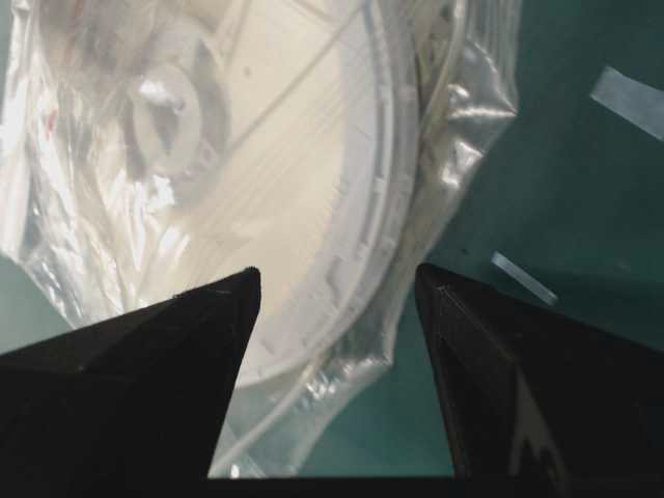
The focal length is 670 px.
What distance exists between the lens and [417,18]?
0.158 m

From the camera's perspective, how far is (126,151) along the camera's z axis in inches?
9.05

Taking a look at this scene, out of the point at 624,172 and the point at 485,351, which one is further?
the point at 624,172

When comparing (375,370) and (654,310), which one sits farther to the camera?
(375,370)

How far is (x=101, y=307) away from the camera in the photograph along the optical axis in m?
0.258

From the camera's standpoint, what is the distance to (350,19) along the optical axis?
0.163 meters

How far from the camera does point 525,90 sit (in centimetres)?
14.9

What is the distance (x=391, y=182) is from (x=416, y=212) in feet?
0.034

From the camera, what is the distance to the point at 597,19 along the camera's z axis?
13.8cm

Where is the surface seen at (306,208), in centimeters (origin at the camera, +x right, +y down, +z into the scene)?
(-0.6, -1.4, 18.2)

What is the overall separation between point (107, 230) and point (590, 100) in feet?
0.565

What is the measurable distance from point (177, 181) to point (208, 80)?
0.034 metres

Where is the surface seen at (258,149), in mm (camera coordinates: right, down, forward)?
(-19, -31, 190)

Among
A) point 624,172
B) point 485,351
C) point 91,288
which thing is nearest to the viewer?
point 485,351

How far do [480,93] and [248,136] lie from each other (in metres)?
0.068

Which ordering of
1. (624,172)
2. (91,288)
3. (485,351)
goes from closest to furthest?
(485,351)
(624,172)
(91,288)

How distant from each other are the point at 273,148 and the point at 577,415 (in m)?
0.129

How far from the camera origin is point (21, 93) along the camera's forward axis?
0.878 feet

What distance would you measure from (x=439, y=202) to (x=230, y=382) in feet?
0.220

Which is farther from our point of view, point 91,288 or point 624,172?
point 91,288

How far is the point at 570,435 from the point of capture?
74mm

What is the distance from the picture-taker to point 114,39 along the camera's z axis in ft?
0.730

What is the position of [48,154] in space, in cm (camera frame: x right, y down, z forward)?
(-10.9, -4.1, 26.3)
